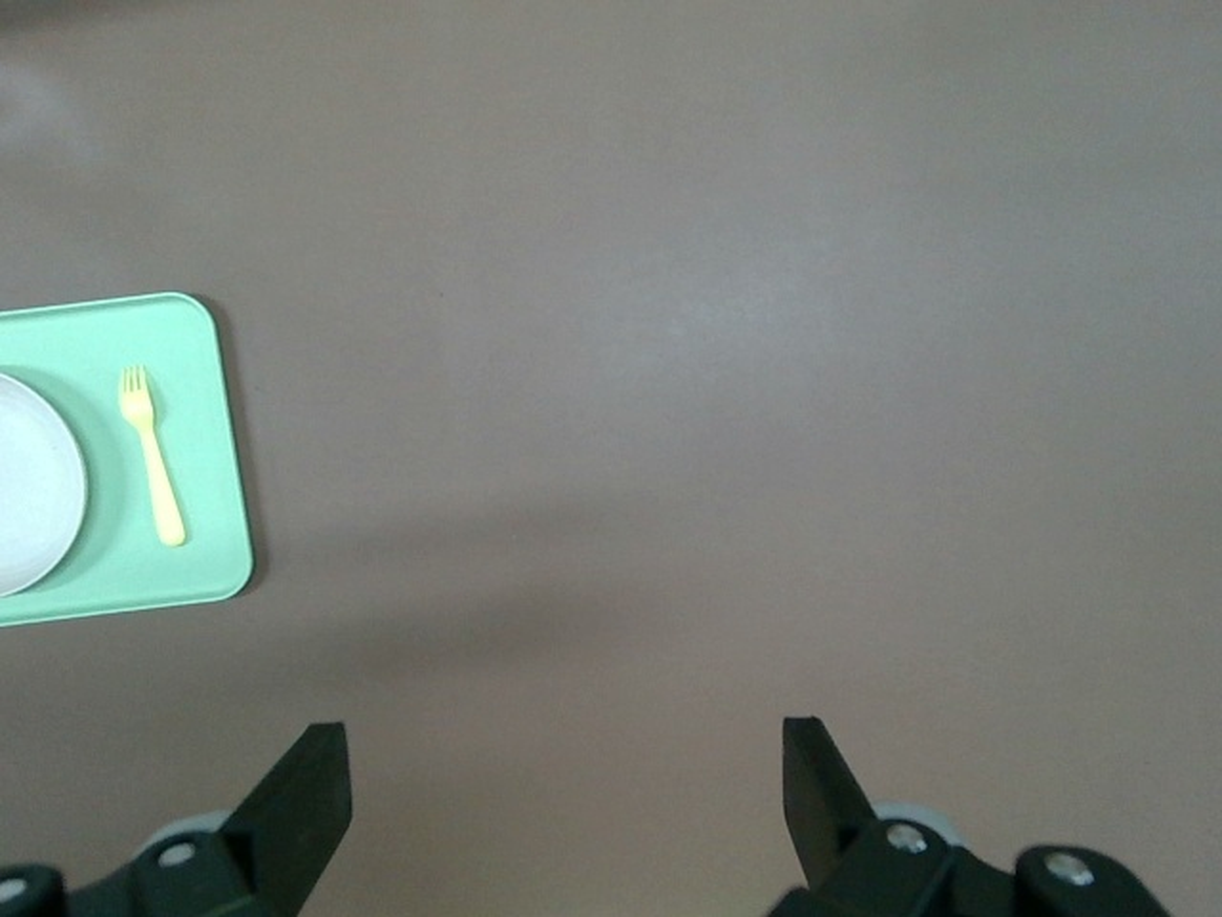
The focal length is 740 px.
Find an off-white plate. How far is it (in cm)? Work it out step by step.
Location: (41, 457)
Edge pixels: (42, 400), (42, 575)
Apparent size = 575 - 400 = 175 px
True size ≈ 15.3 cm
Depth = focal length × true size / apparent size = 740 × 15.3 / 175 = 64.7 cm
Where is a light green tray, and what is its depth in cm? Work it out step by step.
Location: (69, 352)
Edge pixels: (93, 303), (128, 611)
Apparent size = √((128 - 93)² + (611 - 303)²) = 310 px
True size ≈ 26.8 cm
Depth = focal length × true size / apparent size = 740 × 26.8 / 310 = 64.0 cm
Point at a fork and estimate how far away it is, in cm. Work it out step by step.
Location: (134, 383)
Edge pixels: (127, 367), (171, 545)
Apparent size = √((171 - 127)² + (545 - 367)²) = 183 px
True size ≈ 15.7 cm
Depth = focal length × true size / apparent size = 740 × 15.7 / 183 = 63.5 cm
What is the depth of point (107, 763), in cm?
66.4
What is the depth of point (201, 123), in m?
0.613
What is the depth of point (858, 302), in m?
0.628
